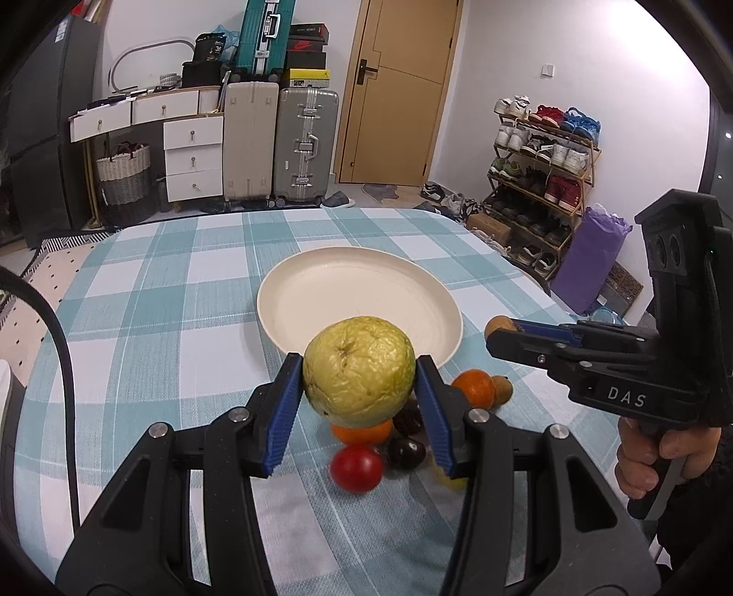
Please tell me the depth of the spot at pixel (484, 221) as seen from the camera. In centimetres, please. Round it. approx. 179 cm
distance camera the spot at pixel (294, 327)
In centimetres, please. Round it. approx. 29 cm
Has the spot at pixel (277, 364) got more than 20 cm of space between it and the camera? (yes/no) yes
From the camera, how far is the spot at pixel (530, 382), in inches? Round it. approx. 10 in
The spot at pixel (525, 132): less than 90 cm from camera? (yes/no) no
